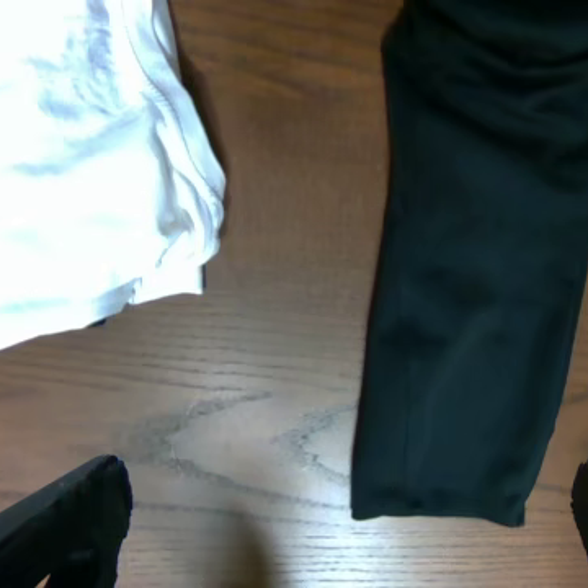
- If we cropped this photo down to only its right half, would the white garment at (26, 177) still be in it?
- no
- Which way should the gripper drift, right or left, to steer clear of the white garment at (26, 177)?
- right
